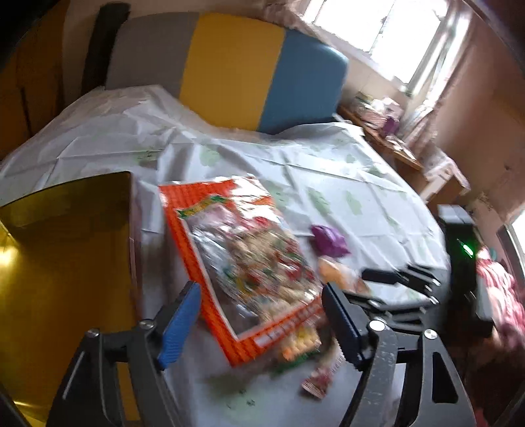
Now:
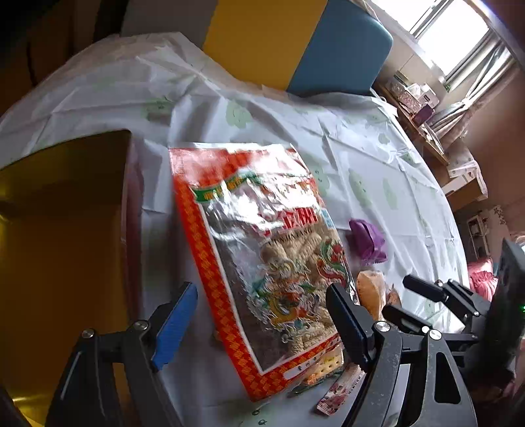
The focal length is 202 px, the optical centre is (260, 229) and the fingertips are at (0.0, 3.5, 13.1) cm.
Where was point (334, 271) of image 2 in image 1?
[291, 259]
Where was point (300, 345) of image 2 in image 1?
[267, 317]
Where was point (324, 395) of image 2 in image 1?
[308, 374]
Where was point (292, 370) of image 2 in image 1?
[263, 338]
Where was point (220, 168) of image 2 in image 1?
[196, 196]
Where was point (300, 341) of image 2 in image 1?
[267, 313]
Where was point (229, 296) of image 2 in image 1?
[208, 283]
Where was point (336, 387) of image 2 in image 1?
[319, 367]
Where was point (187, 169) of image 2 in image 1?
[173, 200]
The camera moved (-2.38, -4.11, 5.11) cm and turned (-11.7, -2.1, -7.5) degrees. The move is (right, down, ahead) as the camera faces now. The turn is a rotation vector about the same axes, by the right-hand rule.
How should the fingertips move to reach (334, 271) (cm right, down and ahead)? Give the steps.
Same point in image 1: (291, 259)
Lens distortion: small
With the camera's turn undone = (291, 259) rotated by (11.7, 2.1, 7.5) degrees = (297, 222)
Parallax in y = 222 - 271 = -49 px
Pixels from centre = 222 - 229 = -7 px
Depth = (focal length × move down - pixels from centre × move ahead) / parallax = (202 × (-4.11) - (-7) × 5.11) / (-49) = (-830.22 - (-35.77)) / (-49) = -794.45 / (-49) = 16.2 cm
Right of the camera ≈ 6.3 cm
Down from the camera ≈ 3.6 cm
From the fingertips = (right, down, depth) - fingertips = (6.3, 3.6, 16.2) - (0.0, 3.5, 13.1) = (6.3, 0.1, 3.1) cm
Between the fingers? no
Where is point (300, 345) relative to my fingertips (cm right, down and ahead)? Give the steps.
Same point in image 1: (267, 317)
Lens distortion: too large to triangulate
Estimated depth ≈ 12.7 cm
Right of the camera ≈ 2.9 cm
Down from the camera ≈ 8.4 cm
From the fingertips = (right, down, depth) - fingertips = (2.9, 8.4, 12.7) - (0.0, 3.5, 13.1) = (2.9, 4.9, -0.4) cm
Between the fingers? no
